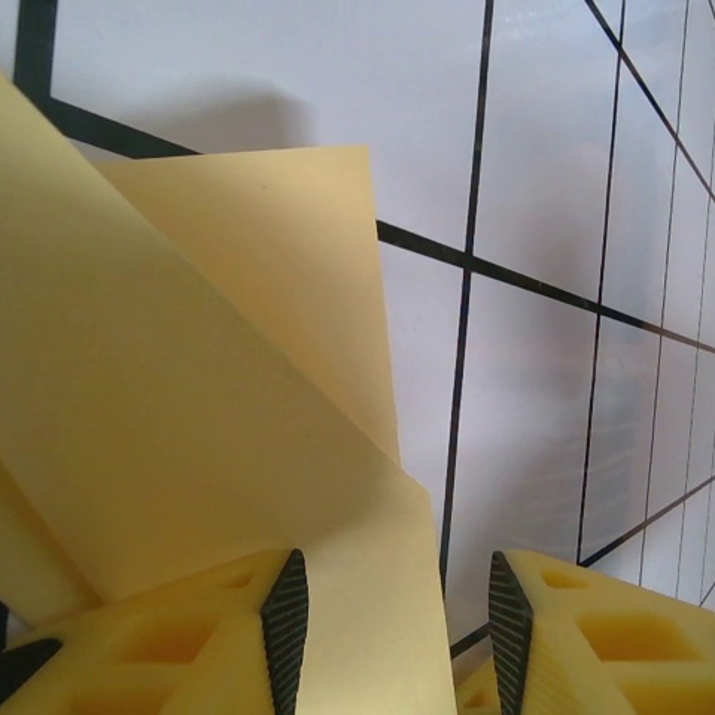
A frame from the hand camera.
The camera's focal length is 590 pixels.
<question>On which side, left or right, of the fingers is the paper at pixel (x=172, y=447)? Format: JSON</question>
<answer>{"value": "left"}</answer>
